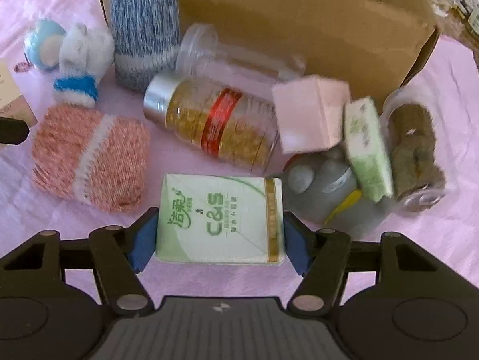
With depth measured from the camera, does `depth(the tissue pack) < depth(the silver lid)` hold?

yes

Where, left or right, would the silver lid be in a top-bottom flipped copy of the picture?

left

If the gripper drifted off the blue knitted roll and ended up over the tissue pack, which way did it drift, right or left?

right

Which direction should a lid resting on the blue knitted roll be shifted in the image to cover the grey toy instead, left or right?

right

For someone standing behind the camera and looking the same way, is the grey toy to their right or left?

right

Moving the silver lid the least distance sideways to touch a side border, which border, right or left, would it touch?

left

